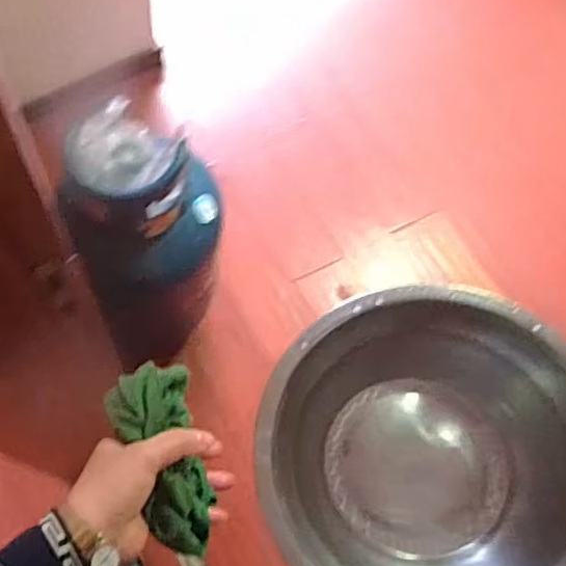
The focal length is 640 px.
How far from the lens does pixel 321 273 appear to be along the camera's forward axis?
1.49 m

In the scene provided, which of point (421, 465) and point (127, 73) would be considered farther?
point (127, 73)

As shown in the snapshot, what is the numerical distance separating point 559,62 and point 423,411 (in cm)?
147.3

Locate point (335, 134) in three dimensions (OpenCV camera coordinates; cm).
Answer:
(11.6, -36.1, 165.0)

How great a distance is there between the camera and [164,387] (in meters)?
0.47

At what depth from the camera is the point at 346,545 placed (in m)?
0.53

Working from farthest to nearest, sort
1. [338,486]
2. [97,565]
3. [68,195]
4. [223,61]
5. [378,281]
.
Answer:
[223,61]
[378,281]
[68,195]
[338,486]
[97,565]

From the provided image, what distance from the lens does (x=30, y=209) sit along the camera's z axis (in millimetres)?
380

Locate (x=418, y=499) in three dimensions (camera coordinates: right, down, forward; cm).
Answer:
(11.1, 18.6, 57.0)

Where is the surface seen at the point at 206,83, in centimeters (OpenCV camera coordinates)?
(-20.1, -49.4, 161.8)

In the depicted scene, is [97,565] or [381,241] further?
[381,241]

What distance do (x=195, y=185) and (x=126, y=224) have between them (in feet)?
0.48

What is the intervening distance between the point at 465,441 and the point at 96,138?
0.61m

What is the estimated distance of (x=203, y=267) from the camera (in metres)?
1.10

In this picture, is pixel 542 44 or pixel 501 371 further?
pixel 542 44

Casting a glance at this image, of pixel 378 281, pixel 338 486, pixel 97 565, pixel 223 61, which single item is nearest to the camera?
pixel 97 565

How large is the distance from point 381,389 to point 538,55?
4.829ft

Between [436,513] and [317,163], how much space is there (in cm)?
113.5

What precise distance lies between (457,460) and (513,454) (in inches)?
1.71

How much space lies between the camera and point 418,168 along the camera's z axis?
167.5cm

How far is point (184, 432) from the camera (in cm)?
43.8

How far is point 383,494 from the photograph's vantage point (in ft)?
1.85

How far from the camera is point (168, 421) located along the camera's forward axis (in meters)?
0.46
